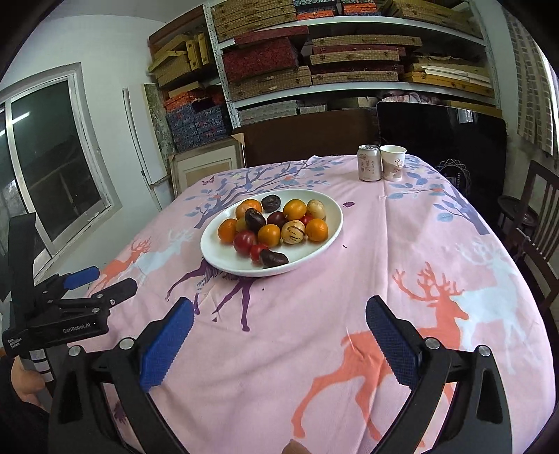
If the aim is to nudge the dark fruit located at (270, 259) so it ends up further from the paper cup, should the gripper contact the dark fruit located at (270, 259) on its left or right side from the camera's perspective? right
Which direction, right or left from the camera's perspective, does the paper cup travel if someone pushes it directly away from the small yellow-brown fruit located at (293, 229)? right
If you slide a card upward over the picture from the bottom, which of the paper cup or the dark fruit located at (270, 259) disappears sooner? the dark fruit
